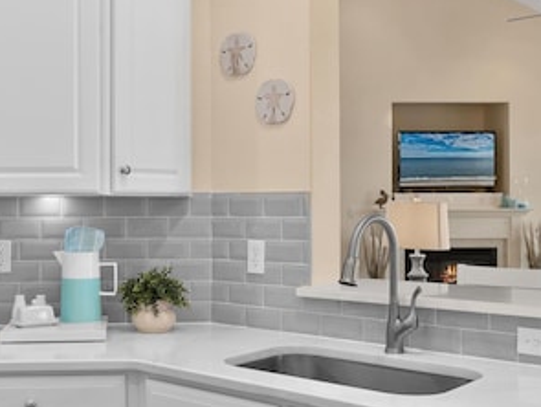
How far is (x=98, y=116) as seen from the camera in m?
2.59

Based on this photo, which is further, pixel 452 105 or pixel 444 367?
pixel 452 105

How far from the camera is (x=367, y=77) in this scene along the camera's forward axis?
7802mm

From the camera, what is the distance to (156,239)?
295 centimetres

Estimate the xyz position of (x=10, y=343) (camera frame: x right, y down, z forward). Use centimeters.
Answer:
(-82, 44, 244)

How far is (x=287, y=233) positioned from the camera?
9.14ft

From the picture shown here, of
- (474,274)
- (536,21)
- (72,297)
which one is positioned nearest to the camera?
(72,297)

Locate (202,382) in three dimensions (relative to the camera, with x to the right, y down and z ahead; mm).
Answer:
(-182, 475, 2117)

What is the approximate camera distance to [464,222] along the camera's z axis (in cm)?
806

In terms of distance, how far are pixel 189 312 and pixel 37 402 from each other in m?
0.85

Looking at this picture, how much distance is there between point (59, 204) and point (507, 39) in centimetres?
636

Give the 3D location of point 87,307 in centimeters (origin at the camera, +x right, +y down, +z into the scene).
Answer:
(-62, 35, 263)

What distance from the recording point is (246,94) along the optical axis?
2.86 meters

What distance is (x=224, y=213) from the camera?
9.55 ft

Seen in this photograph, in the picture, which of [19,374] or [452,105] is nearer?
[19,374]

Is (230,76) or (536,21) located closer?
(230,76)

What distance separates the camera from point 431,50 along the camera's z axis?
798 centimetres

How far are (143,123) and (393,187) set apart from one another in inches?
213

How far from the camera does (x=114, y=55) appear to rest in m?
2.61

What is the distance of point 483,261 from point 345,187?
1596 millimetres

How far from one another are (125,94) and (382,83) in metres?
5.47

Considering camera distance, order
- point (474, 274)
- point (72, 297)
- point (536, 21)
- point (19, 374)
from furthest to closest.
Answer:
point (536, 21) > point (474, 274) > point (72, 297) > point (19, 374)

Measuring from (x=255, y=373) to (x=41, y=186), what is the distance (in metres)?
0.96
